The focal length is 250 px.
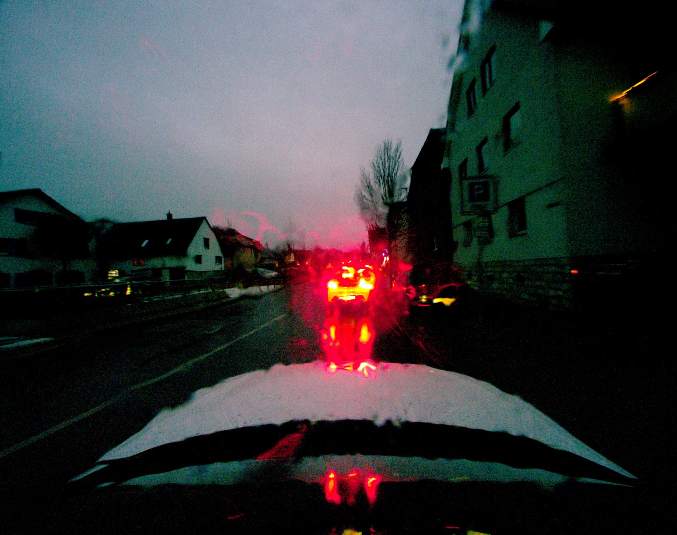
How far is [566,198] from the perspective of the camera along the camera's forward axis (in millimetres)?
6229

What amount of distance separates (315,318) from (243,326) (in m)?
2.08

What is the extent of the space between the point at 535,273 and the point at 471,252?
14.2 ft

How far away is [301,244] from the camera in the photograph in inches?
1417

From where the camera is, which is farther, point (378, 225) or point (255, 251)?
point (255, 251)

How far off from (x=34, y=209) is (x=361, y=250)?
1366 inches

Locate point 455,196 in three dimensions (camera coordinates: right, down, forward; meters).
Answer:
(2.76, -1.67, 6.22)

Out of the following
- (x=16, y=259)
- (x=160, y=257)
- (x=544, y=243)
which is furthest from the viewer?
(x=160, y=257)

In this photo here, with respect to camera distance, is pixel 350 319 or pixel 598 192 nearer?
pixel 598 192

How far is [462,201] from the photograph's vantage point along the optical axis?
6.15 metres

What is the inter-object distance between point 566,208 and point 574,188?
0.51 meters

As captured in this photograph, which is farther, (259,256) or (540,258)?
(259,256)

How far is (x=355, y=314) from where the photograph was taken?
9.31 meters

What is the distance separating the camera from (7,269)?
17000mm

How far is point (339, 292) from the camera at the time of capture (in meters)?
9.52

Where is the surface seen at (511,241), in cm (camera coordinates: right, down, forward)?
(570, -81, 861)

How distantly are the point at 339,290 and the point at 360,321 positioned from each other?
140 centimetres

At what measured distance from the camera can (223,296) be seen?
491 inches

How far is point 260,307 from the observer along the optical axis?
1068 cm

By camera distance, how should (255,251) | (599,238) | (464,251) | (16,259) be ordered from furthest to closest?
(255,251) > (16,259) > (464,251) > (599,238)

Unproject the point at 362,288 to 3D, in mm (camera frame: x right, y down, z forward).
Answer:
(724, 831, 9583)

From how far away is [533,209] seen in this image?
24.2 feet

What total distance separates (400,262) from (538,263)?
21.5m
